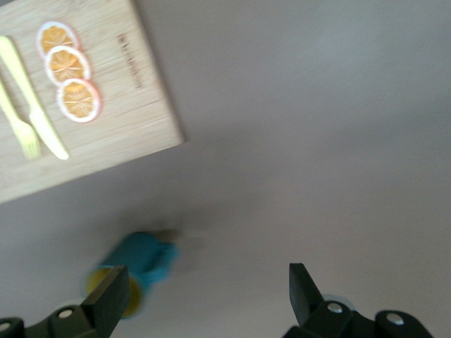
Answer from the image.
Before grasping the wooden cutting board at (135,126), what lateral and vertical alignment move is needed (mm)? Positive means right and up.

[-108, 94]

Forward distance along the tool axis, fingertips to the wooden cutting board at (135,126) (mm)?

209

